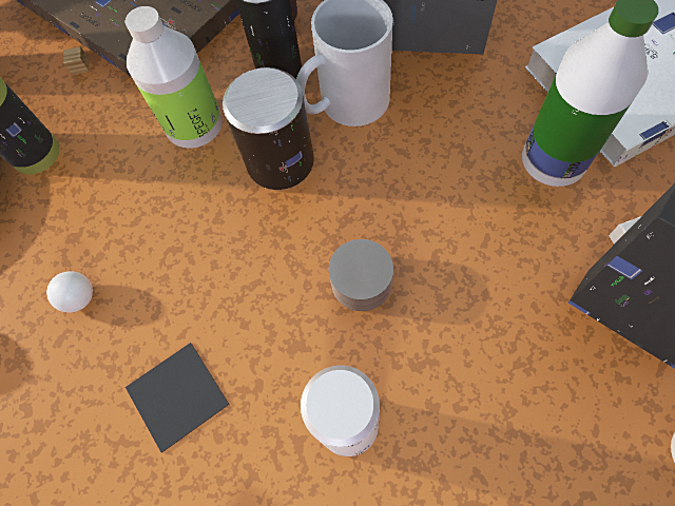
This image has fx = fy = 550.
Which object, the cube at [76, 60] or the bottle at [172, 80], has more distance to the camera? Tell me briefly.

the cube

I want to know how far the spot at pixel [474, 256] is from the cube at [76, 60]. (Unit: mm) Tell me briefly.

Just about 510 mm.

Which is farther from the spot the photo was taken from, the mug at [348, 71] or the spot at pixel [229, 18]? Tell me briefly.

I think the spot at pixel [229, 18].

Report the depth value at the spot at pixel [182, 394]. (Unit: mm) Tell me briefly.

The camera is 506 mm from the spot at pixel [182, 394].

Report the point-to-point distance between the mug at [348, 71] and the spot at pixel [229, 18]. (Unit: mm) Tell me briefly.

I get 235 mm.

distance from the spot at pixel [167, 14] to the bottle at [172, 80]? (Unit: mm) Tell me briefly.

Best guess: 194 mm.

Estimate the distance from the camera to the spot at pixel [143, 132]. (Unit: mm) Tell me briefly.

Depth: 628 mm.

